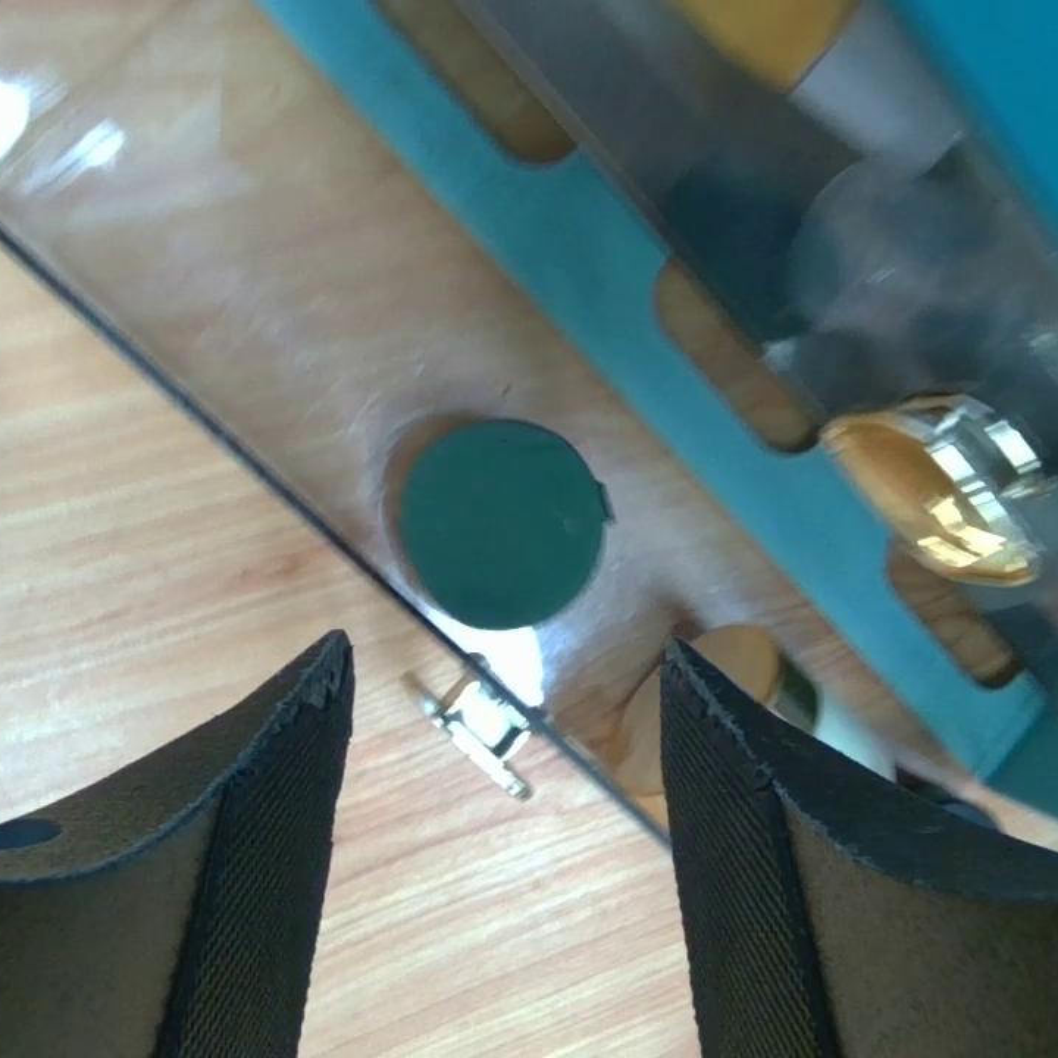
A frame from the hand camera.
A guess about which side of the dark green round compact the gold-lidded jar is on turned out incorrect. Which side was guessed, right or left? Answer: Left
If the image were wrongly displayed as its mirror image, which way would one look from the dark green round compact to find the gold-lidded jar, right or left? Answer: Left
